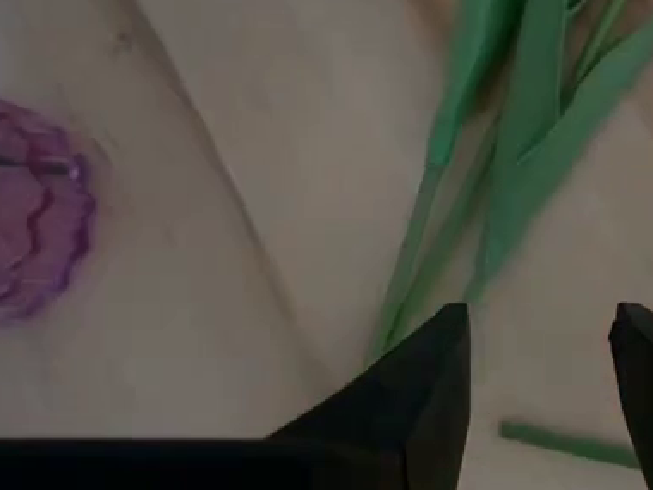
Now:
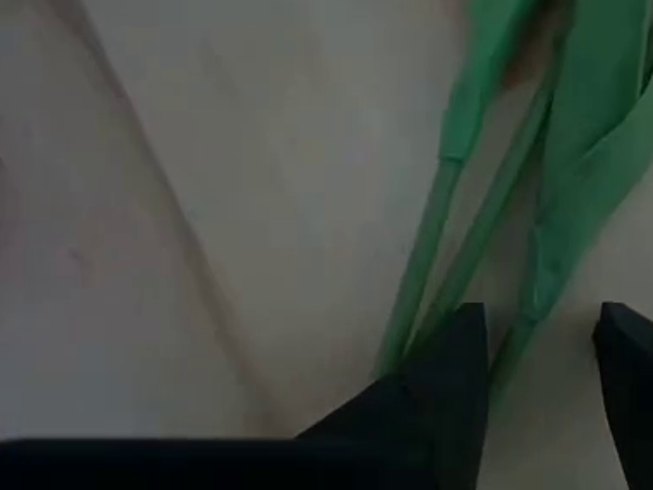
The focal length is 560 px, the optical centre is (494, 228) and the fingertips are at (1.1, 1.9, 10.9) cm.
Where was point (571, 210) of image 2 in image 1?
[514, 206]
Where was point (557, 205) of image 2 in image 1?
[502, 197]
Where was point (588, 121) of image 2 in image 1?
[522, 136]
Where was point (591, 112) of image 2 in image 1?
[524, 130]
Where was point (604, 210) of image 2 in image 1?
[534, 203]
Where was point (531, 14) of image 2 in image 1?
[488, 65]
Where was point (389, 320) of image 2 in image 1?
[387, 289]
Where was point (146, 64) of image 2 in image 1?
[213, 93]
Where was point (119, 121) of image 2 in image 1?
[195, 135]
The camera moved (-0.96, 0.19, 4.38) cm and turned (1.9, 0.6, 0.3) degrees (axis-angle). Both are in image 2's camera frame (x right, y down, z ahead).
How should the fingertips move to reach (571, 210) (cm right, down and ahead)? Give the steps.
In image 1: (514, 206)
Lens distortion: small
Corrected for the turn = (514, 206) rotated by (-1.9, -0.6, -0.3) degrees = (508, 224)
Shift in x = 508 − 571 = -63 px
Pixels from centre = 508 − 494 = 14 px
Depth = (focal length × move right − pixels from centre × move ahead) ÷ shift = (560 × (-0.96) − 14 × 4.38) ÷ (-63) = (-537.6 − 61.32) ÷ (-63) = -598.92 ÷ (-63) = 9.5 cm
Right of the camera = (x − centre x) × depth ÷ focal length = (571 − 494) × 9.5 ÷ 560 = 1.3 cm
Down from the camera = (y − centre y) × depth ÷ focal length = (210 − 228) × 9.5 ÷ 560 = -0.3 cm
Offset = (right, down, depth) − fingertips = (1.3, -0.3, 9.5) − (1.1, 1.9, 10.9) = (0.2, -2.2, -1.4) cm
Between the fingers? no
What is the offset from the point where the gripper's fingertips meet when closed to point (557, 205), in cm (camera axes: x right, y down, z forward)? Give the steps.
In image 1: (502, 197)
Lens distortion: small
Corrected for the turn = (502, 197) rotated by (-1.9, -0.6, -0.3) degrees = (496, 216)
Shift in x = 496 − 557 = -61 px
Pixels from centre = 496 − 494 = 2 px
Depth = (focal length × move right − pixels from centre × move ahead) ÷ shift = (560 × (-0.96) − 2 × 4.38) ÷ (-61) = (-537.6 − 8.76) ÷ (-61) = -546.36 ÷ (-61) = 9.0 cm
Right of the camera = (x − centre x) × depth ÷ focal length = (557 − 494) × 9.0 ÷ 560 = 1.0 cm
Down from the camera = (y − centre y) × depth ÷ focal length = (205 − 228) × 9.0 ÷ 560 = -0.4 cm
Offset = (right, down, depth) − fingertips = (1.0, -0.4, 9.0) − (1.1, 1.9, 10.9) = (-0.1, -2.3, -1.9) cm
Between the fingers? no
